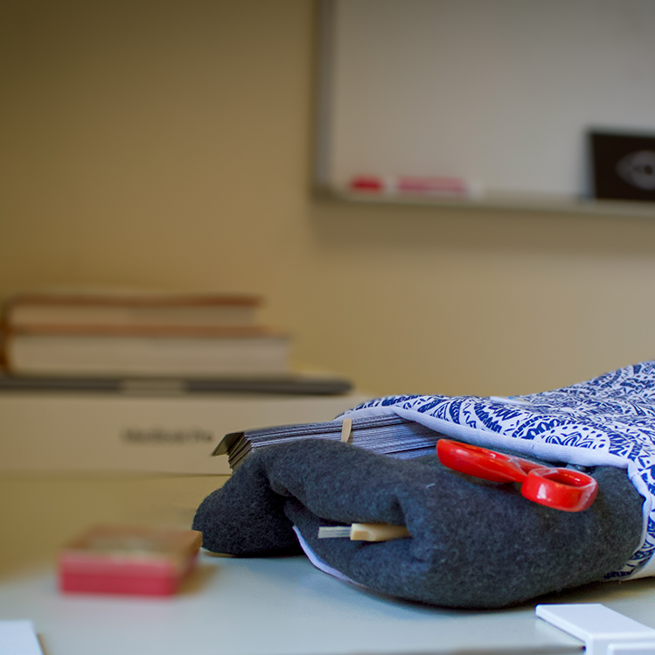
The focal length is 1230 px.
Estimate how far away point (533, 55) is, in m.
1.436
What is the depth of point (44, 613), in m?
0.466
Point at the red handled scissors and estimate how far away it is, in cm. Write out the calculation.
Position in the image: (521, 474)
Edge pixels: (437, 449), (595, 498)
Size in pixels = √((595 − 437)² + (498 − 449)²) = 165 px
Physical size ≈ 7.7 cm
Depth = focal length × physical size ÷ size in pixels = 1230 × 7.7 ÷ 165 = 57.4 cm
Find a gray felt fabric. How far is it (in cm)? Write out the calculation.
Position in the image: (437, 519)
Edge pixels: (206, 498), (634, 549)
Size in pixels = √((634 − 206)² + (549 − 498)²) = 431 px
Physical size ≈ 19.8 cm
Depth = focal length × physical size ÷ size in pixels = 1230 × 19.8 ÷ 431 = 56.5 cm
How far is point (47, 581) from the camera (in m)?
0.476
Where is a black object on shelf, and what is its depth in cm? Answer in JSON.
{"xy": [648, 168], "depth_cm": 124.2}
